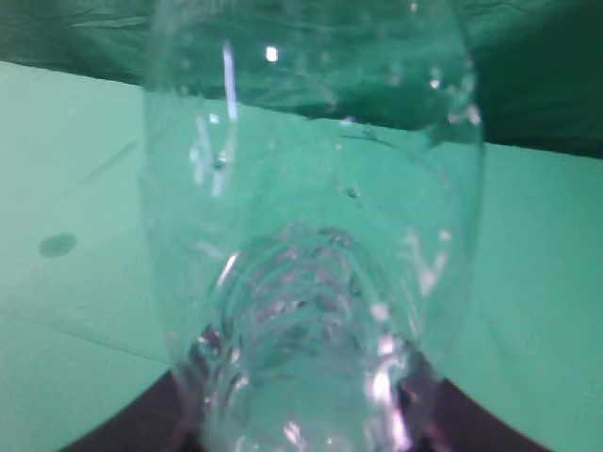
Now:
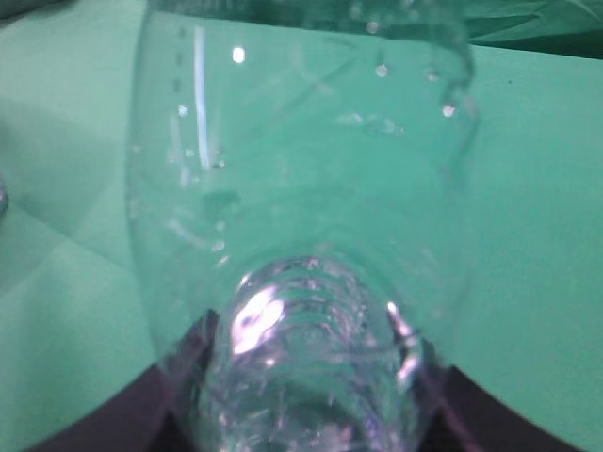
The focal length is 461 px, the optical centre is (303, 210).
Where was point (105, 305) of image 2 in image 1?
out of view
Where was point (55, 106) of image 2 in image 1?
out of view
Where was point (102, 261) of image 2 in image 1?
out of view
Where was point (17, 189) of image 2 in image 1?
out of view
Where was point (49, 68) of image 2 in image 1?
out of view
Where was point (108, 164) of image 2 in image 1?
out of view
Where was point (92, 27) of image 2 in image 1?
out of view
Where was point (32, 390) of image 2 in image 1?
out of view
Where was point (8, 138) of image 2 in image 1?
out of view
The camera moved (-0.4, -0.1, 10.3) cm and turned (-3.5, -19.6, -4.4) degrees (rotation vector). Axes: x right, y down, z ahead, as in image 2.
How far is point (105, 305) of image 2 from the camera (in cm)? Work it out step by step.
Match in image 1: out of view, so can't triangulate
Estimated depth ≈ 21.7 cm
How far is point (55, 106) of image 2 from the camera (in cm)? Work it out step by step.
Match in image 1: out of view, so can't triangulate
Estimated depth ≈ 41.4 cm
